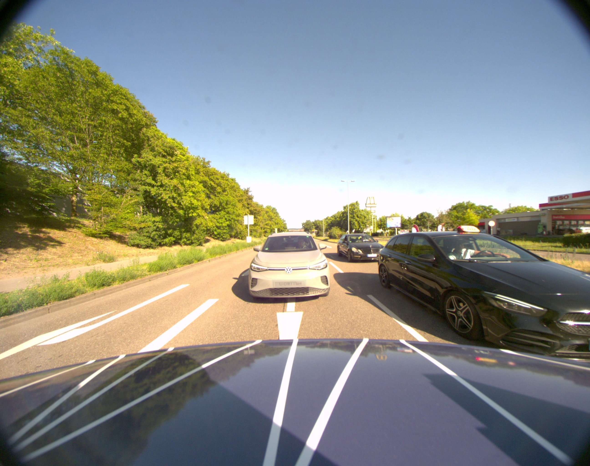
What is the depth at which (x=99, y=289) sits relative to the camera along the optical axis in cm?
581

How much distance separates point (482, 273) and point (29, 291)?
10469 millimetres

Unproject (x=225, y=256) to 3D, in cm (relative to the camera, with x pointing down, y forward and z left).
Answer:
(158, 1551, 533)

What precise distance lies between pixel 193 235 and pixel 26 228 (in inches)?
397

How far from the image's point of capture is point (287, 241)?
600 centimetres

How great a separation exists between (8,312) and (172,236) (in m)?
14.0

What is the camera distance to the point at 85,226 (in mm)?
13390

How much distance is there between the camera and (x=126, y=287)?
265 inches

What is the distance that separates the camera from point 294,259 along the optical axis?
5.03m

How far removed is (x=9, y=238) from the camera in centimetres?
945

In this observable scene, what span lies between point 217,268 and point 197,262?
1443 mm

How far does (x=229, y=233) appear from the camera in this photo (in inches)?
1241

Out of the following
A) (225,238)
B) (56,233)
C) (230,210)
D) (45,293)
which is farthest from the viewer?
(225,238)

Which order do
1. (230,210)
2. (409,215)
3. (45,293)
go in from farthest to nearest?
(409,215)
(230,210)
(45,293)

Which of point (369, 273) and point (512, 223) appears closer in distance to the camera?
point (369, 273)

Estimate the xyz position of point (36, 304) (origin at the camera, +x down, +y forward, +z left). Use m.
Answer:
(1.47, 4.41, 5.51)

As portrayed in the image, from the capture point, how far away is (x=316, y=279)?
4.38 m

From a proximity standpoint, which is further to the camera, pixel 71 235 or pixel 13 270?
pixel 71 235

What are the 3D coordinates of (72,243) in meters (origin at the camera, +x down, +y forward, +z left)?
(0.45, 11.43, 12.32)

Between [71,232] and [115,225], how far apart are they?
221 centimetres

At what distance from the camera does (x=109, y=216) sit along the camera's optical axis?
1573cm

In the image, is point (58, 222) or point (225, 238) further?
point (225, 238)

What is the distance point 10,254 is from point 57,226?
5.07 metres
